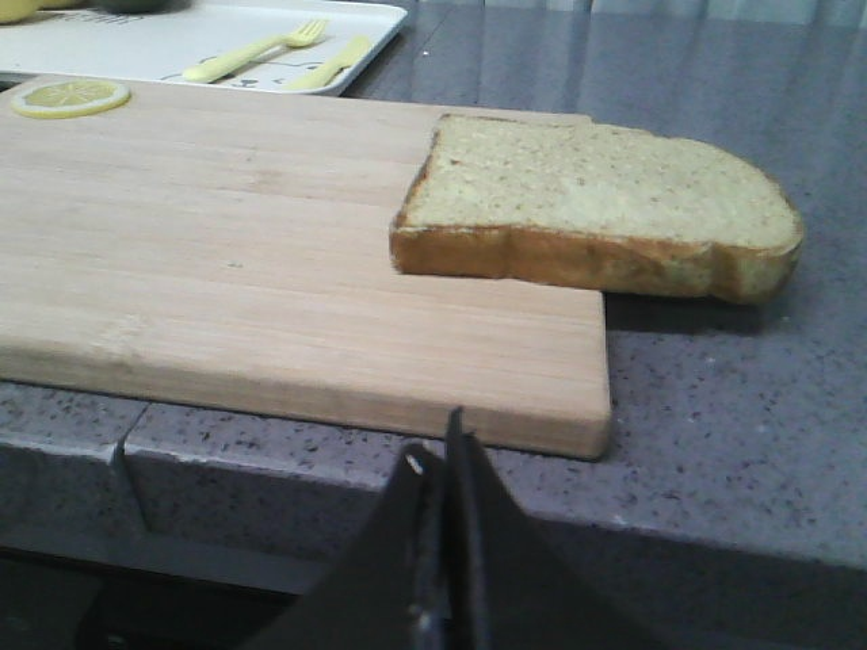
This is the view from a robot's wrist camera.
Gust hitting the wooden cutting board at (x=194, y=230) on its centre-facing side: would it move right or left in the photo? Format: JSON
Answer: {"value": "left"}
Suppose the picture is shown in a mirror. Does the wooden cutting board at (x=194, y=230) then appear on the left? Format: JSON
Answer: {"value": "no"}
